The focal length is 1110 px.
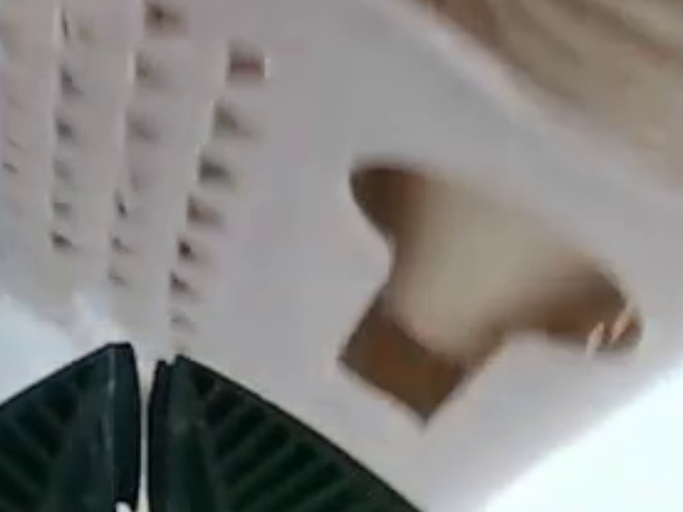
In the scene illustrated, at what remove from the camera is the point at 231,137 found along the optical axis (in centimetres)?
18.7

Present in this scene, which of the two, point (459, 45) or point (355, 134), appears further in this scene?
point (355, 134)

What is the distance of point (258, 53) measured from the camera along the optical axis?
0.541ft

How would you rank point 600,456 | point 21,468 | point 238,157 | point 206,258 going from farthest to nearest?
point 600,456, point 206,258, point 238,157, point 21,468

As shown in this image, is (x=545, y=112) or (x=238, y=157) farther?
(x=238, y=157)

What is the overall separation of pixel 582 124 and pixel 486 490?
0.136 meters

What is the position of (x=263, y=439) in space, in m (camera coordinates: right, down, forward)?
(-0.008, 0.018, 0.113)

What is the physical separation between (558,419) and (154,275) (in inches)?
3.62

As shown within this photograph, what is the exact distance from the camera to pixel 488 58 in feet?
0.482

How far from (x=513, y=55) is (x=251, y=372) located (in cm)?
13.5

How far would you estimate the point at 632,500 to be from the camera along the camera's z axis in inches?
12.07

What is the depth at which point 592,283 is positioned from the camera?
176 mm

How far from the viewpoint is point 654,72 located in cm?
13.2

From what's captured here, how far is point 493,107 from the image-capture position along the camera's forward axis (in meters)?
0.147

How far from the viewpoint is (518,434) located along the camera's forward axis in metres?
0.224

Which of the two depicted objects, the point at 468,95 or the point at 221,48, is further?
the point at 221,48

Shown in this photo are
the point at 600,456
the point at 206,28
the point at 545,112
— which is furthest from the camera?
the point at 600,456

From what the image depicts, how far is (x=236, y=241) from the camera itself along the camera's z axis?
214 millimetres

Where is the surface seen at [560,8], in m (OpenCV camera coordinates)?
(0.026, -0.029, 0.134)

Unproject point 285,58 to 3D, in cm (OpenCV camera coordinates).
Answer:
(-0.8, -2.9, 16.2)

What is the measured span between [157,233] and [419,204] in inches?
2.79

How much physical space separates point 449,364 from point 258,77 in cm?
7.3
